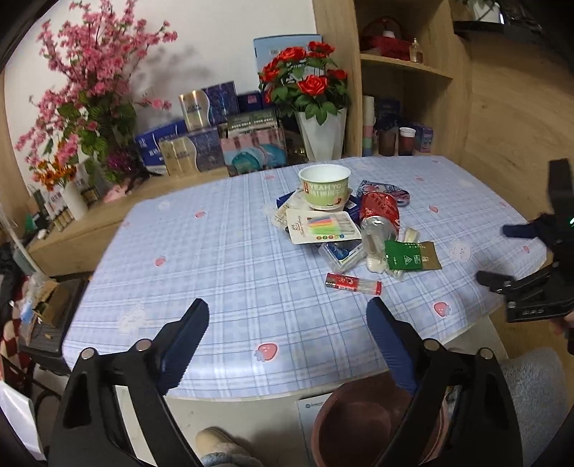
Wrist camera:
> Checking: how far is pixel (371, 261) from my camera right now? Give it in centimeters. Format: JSON
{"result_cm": 32.5}
> Distance from camera to pixel (320, 404) minus distance to pixel (258, 356): what is it? Give it in centimeters. Format: JSON
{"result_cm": 24.8}
> Tell which is farther away: pixel (338, 181) or pixel (142, 245). Format: JSON
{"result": "pixel (142, 245)"}
> between pixel (261, 66) and pixel (295, 332) which is further from camera
Format: JSON
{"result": "pixel (261, 66)"}
